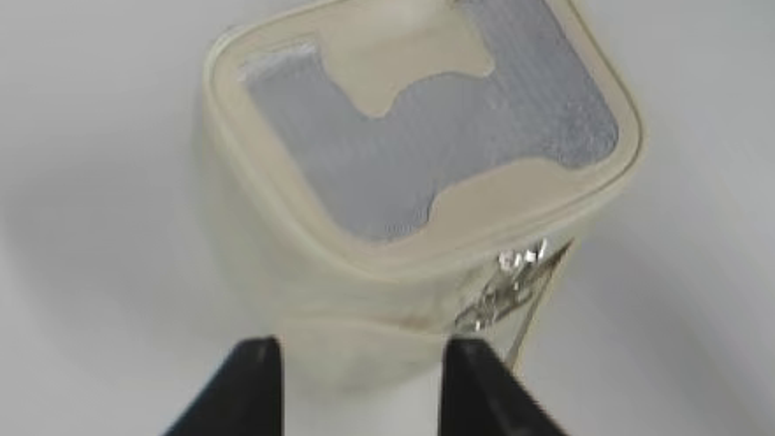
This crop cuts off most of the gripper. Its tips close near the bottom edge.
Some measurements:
The side of the gripper that the bag at [422, 141] is on is the right.
The bag at [422, 141] lies ahead of the gripper tips, along the gripper axis, by 23.3 cm.
